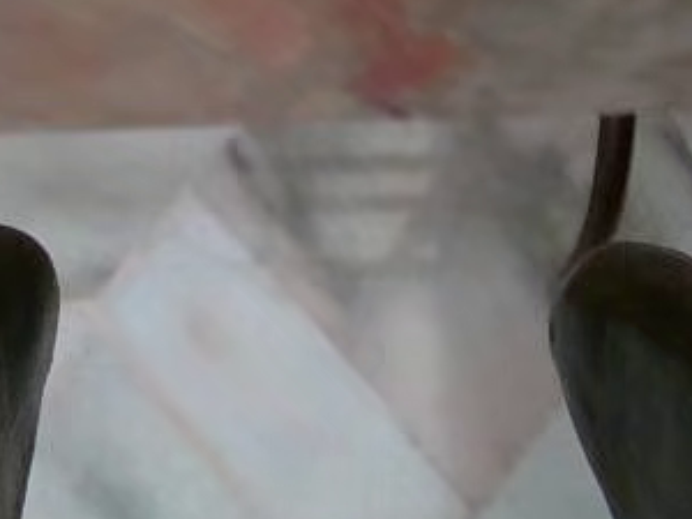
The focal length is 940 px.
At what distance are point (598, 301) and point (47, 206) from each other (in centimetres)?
64.2

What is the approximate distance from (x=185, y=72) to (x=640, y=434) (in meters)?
0.348

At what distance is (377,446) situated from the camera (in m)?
0.665

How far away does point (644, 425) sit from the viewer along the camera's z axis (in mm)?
89

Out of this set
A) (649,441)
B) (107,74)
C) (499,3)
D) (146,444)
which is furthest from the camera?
(146,444)

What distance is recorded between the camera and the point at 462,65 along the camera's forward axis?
42.2 centimetres

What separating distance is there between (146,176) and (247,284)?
0.375 feet

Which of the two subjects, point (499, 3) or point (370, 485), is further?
point (370, 485)

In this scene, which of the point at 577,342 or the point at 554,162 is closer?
the point at 577,342

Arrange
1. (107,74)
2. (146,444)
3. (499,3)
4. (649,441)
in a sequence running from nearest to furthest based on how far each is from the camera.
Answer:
(649,441) < (499,3) < (107,74) < (146,444)

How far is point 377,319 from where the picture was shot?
683 millimetres

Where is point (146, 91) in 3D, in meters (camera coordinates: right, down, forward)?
(-0.093, -0.078, 0.424)

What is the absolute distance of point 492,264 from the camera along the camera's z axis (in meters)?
0.695

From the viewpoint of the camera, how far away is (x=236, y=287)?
26.86 inches

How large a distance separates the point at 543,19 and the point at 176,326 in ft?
1.252

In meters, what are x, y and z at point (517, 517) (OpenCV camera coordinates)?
(0.117, 0.180, 0.660)

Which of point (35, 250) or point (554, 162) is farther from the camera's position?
point (554, 162)

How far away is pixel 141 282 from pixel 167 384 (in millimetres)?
78

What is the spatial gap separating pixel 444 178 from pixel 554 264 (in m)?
0.102

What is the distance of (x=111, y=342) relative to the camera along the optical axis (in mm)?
669

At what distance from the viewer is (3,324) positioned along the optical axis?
8.3 centimetres

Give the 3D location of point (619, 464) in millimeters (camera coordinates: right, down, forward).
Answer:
(27, 21, 96)

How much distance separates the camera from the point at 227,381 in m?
0.668
